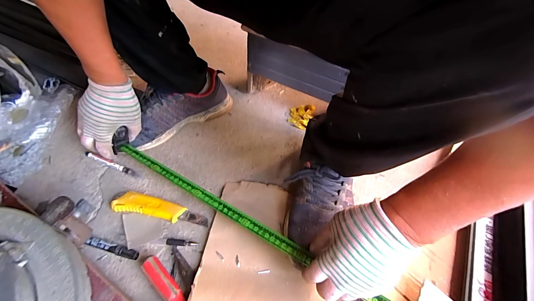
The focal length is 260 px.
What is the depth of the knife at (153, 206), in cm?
45.8
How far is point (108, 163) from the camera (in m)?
0.52
